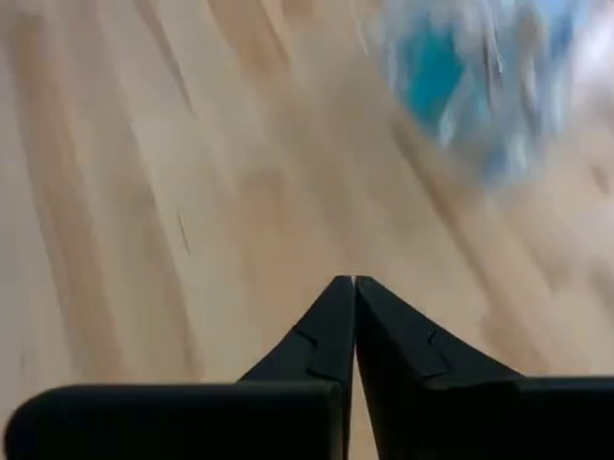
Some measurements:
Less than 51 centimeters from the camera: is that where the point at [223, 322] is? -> Yes
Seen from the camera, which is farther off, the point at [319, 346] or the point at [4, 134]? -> The point at [4, 134]
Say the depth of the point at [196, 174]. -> 30.3 centimeters
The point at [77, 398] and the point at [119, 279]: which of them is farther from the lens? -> The point at [119, 279]
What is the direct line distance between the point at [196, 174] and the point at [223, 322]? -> 11.0 centimeters
